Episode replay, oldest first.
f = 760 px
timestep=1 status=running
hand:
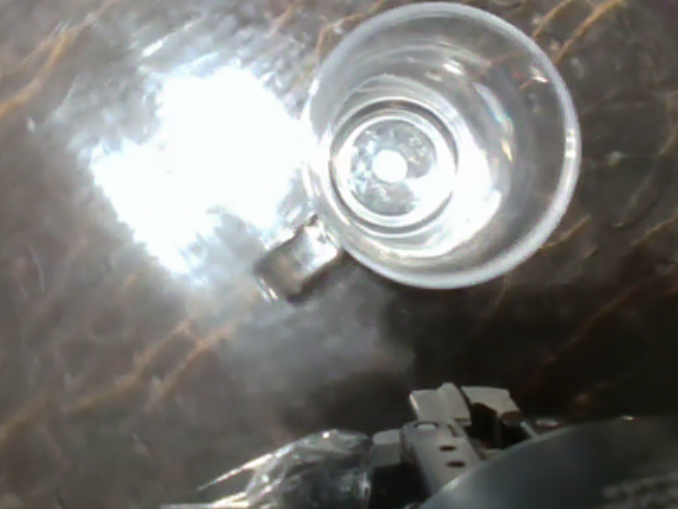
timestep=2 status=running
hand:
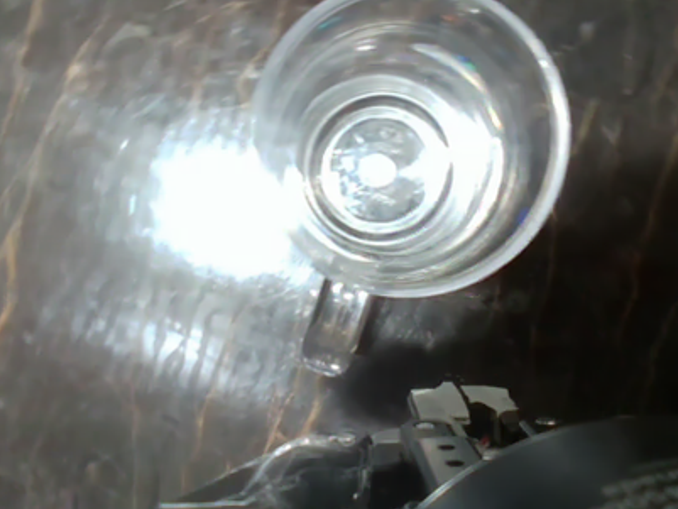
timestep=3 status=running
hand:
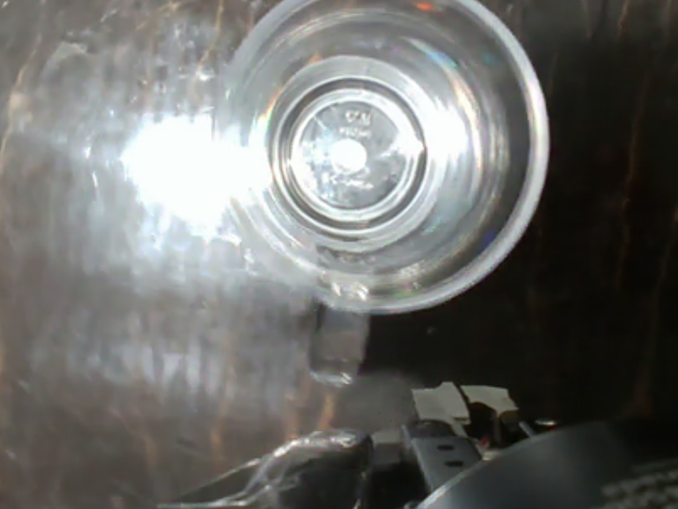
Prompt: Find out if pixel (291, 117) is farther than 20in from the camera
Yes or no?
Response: no

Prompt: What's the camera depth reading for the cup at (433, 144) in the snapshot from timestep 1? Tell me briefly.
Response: Approximately 13.7in.

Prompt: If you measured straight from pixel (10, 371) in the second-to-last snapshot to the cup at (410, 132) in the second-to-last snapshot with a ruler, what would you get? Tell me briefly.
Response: Roughly 8.3in in a straight line.

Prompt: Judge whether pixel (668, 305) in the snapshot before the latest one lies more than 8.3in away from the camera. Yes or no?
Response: yes

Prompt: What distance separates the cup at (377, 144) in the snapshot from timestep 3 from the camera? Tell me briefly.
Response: 13.1in, roughly.

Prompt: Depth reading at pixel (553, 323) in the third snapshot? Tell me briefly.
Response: 13.6in, roughly.

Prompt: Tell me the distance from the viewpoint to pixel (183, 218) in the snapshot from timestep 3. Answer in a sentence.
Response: Pixel (183, 218) in the snapshot from timestep 3 sits about 13.2in away.

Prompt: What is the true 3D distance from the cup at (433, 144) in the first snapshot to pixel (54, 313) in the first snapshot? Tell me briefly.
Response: About 7.6in apart.

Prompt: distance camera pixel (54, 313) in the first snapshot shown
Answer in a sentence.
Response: Its depth is about 14.1in.

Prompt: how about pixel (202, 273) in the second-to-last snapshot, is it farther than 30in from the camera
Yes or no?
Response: no

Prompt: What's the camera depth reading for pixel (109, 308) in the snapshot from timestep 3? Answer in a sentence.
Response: That's 13.2in.

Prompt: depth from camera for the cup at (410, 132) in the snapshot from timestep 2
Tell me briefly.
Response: Roughly 13.5in.

